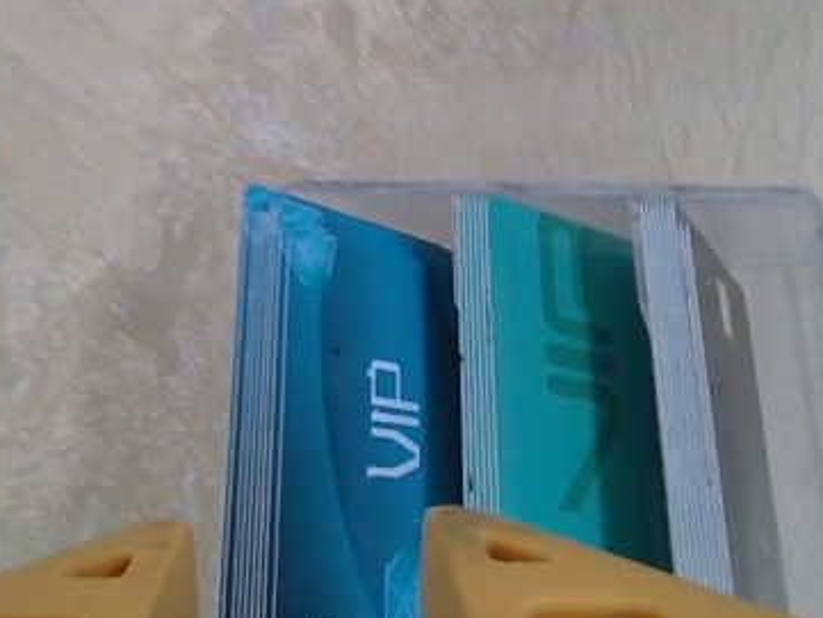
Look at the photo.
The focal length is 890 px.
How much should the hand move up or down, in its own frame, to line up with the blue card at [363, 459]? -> 0.031 meters down.
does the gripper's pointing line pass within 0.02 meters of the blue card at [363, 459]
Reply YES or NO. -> NO.
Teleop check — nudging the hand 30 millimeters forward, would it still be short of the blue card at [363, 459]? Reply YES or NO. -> YES.
